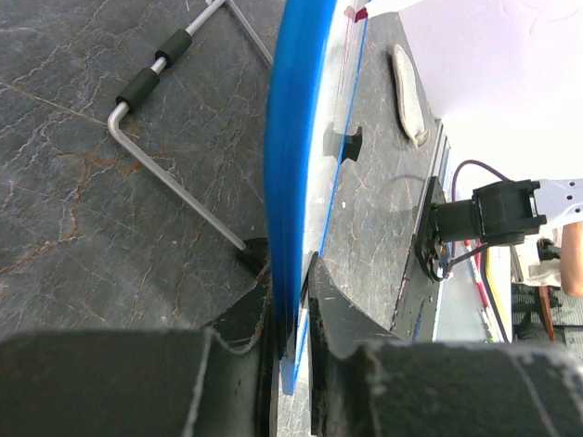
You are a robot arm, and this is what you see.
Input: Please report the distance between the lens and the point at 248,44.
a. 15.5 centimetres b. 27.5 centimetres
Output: b.
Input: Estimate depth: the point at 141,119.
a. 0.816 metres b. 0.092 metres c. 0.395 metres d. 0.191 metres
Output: d.
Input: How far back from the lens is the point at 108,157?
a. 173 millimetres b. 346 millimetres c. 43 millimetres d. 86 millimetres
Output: a.
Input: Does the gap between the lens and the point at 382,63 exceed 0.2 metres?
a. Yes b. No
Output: a.
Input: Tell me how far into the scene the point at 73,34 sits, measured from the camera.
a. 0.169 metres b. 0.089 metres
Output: a.
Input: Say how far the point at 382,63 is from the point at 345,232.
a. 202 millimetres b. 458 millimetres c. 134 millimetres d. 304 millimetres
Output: d.
